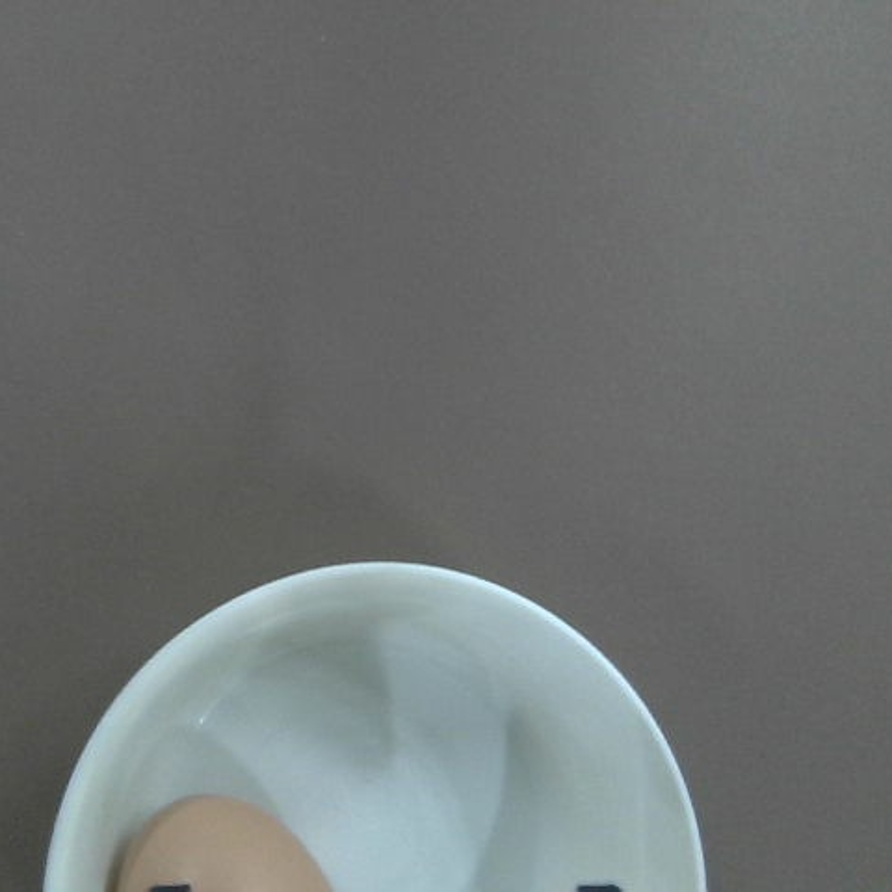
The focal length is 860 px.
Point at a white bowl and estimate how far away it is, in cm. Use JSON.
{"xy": [471, 744], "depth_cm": 20.1}
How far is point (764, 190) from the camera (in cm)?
23.4
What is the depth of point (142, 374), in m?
0.210
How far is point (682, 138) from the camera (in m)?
0.234
